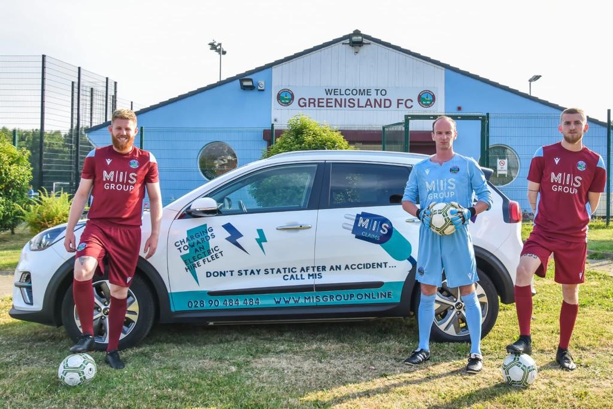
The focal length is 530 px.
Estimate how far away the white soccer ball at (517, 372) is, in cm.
367.4
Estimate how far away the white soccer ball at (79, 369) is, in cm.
369.3
